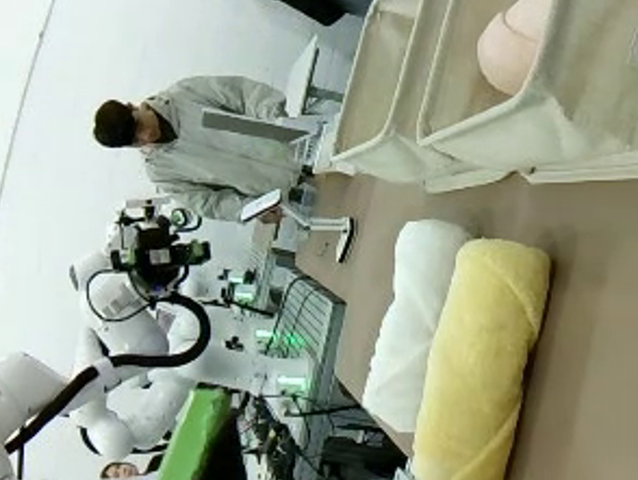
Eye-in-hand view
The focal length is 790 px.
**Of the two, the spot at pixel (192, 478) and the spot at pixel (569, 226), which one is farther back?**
The spot at pixel (569, 226).

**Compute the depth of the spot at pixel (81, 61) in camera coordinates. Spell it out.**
Four hundred seventy centimetres.

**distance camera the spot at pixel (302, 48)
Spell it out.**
Four hundred ninety-five centimetres.

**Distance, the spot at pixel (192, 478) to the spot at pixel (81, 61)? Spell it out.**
Four hundred ninety-four centimetres.

